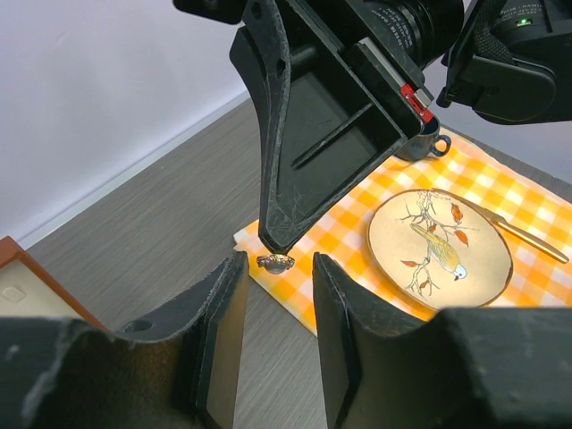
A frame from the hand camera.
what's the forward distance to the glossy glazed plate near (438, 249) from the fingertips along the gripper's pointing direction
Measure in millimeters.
201
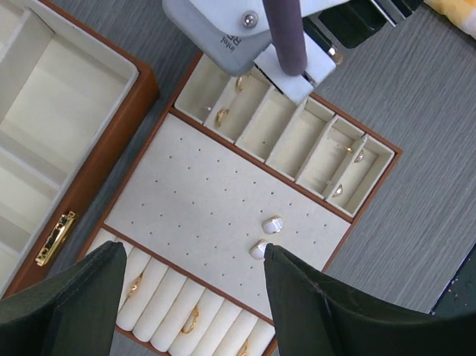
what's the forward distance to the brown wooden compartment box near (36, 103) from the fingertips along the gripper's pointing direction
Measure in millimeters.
130
